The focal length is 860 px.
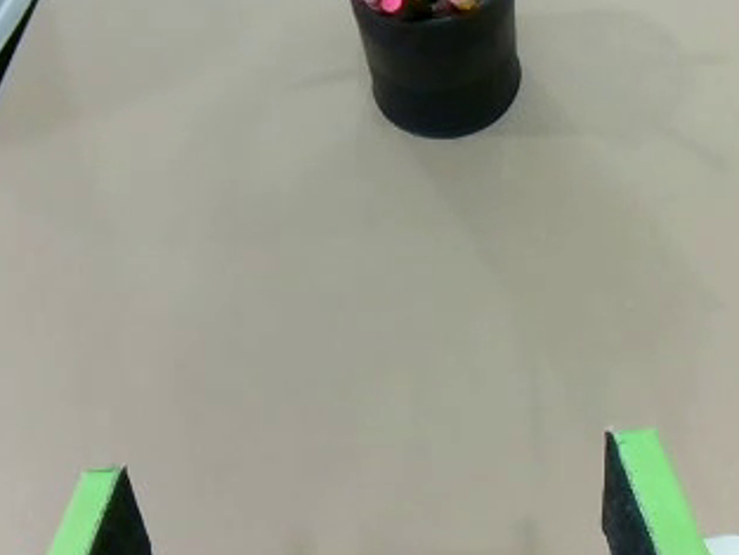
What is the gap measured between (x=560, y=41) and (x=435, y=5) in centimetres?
12.6

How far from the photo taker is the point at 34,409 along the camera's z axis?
431 millimetres

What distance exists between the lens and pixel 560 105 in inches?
17.54

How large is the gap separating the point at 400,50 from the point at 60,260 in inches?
8.89

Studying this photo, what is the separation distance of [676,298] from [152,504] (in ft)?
0.90

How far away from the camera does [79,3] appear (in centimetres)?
53.3

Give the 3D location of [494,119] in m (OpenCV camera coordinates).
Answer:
(0.067, -0.084, 0.447)

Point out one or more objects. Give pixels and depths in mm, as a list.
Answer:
- holder (440,12): 361 mm

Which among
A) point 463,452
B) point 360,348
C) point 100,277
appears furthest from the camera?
point 100,277

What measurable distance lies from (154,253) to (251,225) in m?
0.06

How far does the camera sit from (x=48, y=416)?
0.43 meters

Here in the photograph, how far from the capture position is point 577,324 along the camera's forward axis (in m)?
0.40

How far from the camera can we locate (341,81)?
47.4 cm

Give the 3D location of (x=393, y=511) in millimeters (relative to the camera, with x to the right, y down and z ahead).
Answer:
(11, 107, 384)

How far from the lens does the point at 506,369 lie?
0.40 m

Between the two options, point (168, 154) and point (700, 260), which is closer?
point (700, 260)

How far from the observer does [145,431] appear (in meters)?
0.42

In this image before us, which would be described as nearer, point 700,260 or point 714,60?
point 700,260
